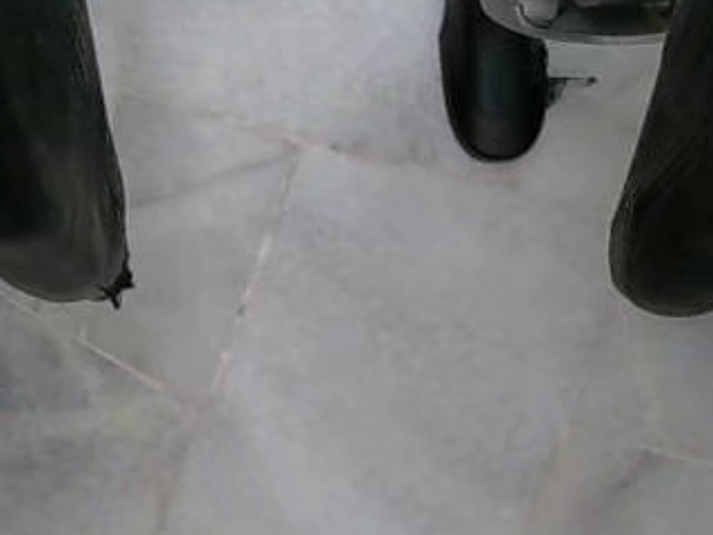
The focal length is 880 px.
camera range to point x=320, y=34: 634 mm
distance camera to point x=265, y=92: 635 mm
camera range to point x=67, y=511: 645 mm
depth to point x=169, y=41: 650 mm
